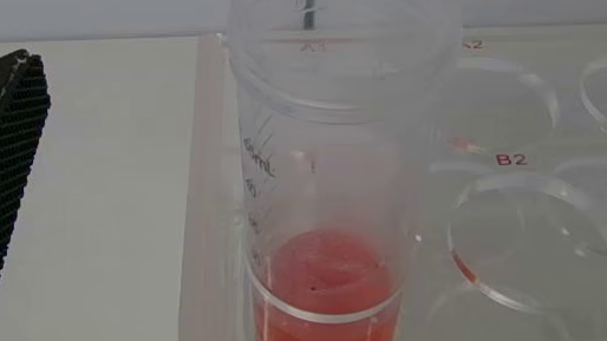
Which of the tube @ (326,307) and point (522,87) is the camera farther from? point (522,87)
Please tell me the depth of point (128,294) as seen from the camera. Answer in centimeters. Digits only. 21.4
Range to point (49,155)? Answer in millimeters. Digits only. 249
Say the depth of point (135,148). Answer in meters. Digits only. 0.253
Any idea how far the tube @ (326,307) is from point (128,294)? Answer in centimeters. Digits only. 9.1
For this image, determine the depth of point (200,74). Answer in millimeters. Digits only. 279
